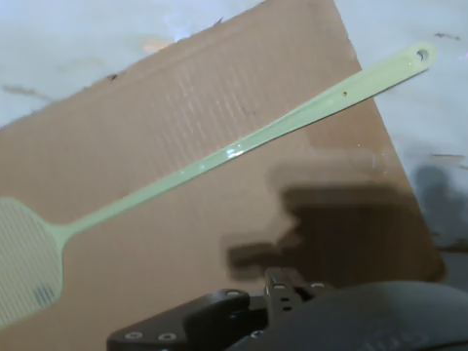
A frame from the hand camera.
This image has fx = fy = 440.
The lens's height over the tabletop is thirty-nine centimetres.
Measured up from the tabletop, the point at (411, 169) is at zero centimetres.
